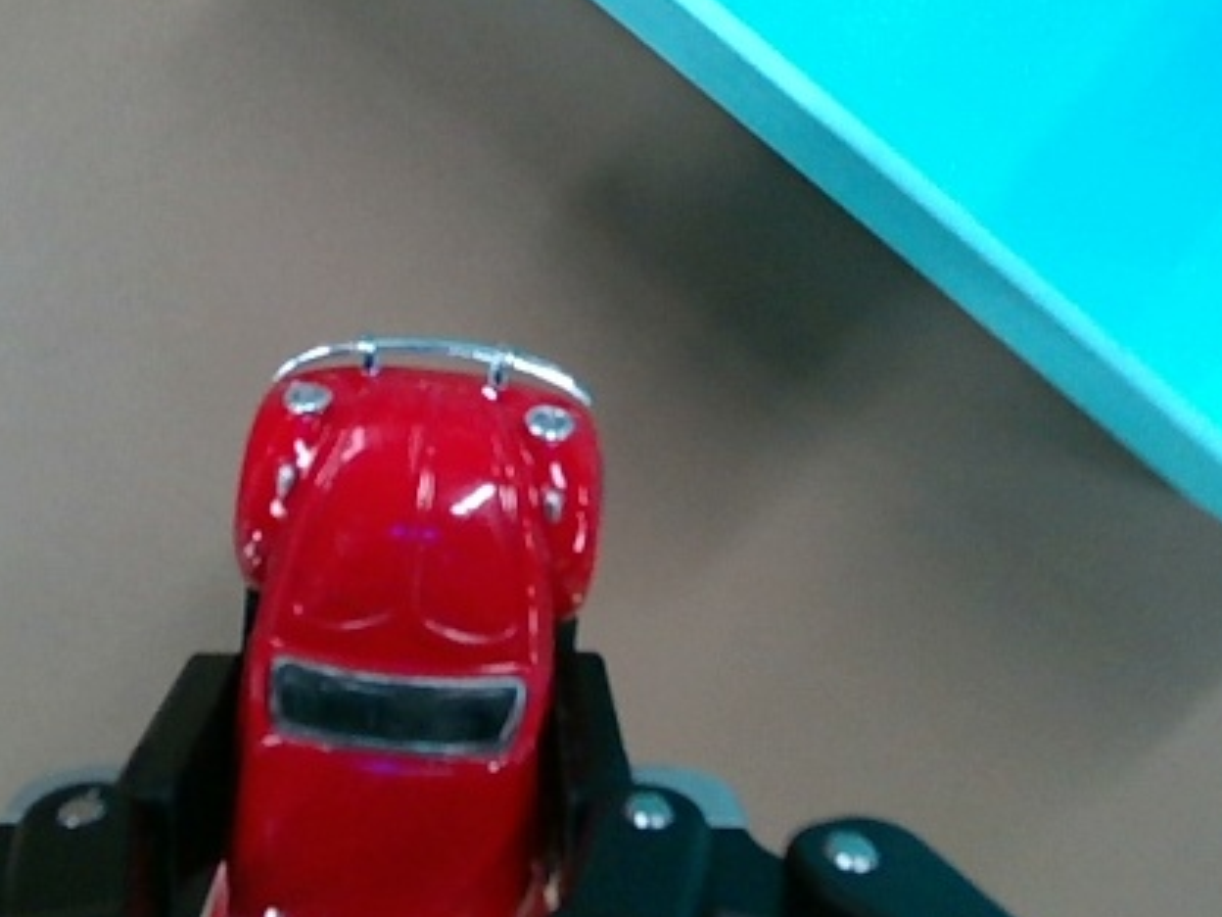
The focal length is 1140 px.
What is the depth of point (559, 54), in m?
0.276
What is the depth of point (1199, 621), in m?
0.318
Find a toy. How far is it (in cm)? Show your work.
Pixel: (406, 698)
Edge pixels: (246, 667), (551, 689)
Size in pixels = sqrt((551 - 246)**2 + (689 - 667)**2) = 306 px
True size ~ 3.4 cm
Distance = focal length * true size / size in pixels = 1140 * 3.4 / 306 = 12.7 cm
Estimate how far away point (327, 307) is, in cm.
28.1
